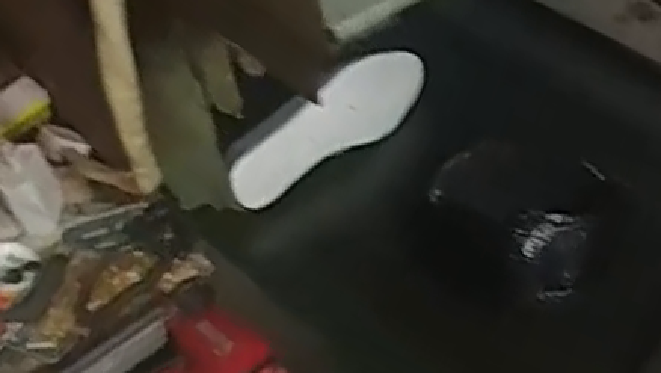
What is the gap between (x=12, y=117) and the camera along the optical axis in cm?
101.5

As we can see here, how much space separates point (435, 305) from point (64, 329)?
0.30 meters

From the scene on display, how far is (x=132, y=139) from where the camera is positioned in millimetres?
588

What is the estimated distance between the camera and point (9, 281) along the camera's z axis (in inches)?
31.61

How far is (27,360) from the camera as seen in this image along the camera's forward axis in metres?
0.77

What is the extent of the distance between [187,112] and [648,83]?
46.7 centimetres

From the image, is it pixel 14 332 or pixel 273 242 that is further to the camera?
pixel 273 242

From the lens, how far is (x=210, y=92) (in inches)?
33.14

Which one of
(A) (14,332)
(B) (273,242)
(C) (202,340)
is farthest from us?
(B) (273,242)

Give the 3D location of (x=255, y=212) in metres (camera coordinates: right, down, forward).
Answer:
(-0.069, 0.025, 0.883)

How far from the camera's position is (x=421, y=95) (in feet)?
3.19

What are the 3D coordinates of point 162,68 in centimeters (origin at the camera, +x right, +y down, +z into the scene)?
(-14.0, -9.8, 80.7)

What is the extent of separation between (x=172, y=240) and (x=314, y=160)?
0.523 ft

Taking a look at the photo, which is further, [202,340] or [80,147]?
[80,147]

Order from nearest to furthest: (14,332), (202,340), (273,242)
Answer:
(202,340)
(14,332)
(273,242)

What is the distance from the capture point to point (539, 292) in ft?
2.39

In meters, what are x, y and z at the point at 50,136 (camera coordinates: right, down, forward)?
(-0.276, -0.048, 0.959)

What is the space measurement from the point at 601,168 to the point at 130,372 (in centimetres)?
46.7

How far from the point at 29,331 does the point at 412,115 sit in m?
0.42

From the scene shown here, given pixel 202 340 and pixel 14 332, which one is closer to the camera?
pixel 202 340

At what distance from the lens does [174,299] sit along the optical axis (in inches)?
29.93

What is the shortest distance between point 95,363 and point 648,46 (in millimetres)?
641

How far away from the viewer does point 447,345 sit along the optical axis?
72.6 cm
